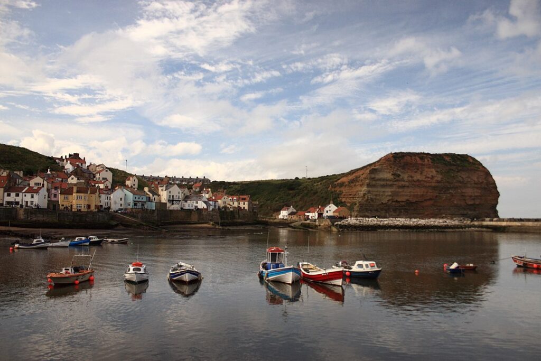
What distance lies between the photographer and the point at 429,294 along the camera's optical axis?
3164cm

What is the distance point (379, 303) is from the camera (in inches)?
1128

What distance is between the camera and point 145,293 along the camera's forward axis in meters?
30.2

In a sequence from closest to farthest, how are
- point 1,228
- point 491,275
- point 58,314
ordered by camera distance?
point 58,314, point 491,275, point 1,228

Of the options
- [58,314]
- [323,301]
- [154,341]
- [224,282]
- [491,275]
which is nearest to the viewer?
[154,341]

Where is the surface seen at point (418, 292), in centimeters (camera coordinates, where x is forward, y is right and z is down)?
(3238, 1185, 899)

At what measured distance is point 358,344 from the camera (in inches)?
790

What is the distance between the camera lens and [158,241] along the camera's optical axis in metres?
67.4

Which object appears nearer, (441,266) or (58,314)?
(58,314)

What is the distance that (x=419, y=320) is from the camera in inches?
957

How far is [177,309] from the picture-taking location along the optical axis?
25.9 m

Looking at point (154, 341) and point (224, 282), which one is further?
point (224, 282)

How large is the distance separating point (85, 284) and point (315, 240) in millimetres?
51850

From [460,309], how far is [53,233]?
7067cm

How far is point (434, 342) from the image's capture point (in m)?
20.5

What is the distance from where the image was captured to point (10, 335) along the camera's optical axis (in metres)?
20.1

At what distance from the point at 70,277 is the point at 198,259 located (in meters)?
17.5

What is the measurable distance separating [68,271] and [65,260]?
45.6ft

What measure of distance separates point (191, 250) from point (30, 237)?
29590 millimetres

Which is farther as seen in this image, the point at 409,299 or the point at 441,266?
the point at 441,266

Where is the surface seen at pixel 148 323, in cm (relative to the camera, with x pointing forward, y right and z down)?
(2269, -688, 805)

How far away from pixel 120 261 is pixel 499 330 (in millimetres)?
37085

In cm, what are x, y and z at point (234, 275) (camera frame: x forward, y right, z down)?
(3884, -343, 910)
